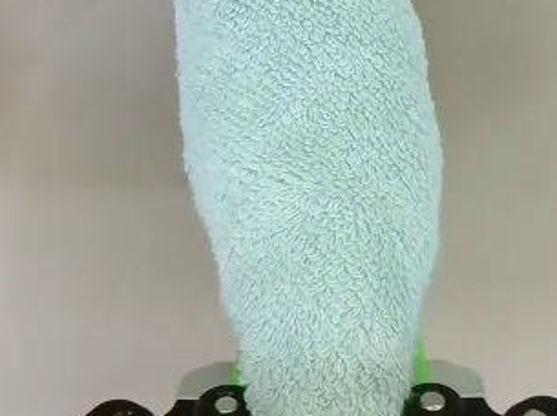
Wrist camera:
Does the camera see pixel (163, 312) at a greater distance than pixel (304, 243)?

Yes.

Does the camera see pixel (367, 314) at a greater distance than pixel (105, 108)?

No.

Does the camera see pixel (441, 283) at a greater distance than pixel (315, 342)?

Yes.

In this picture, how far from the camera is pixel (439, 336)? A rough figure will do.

30 centimetres.

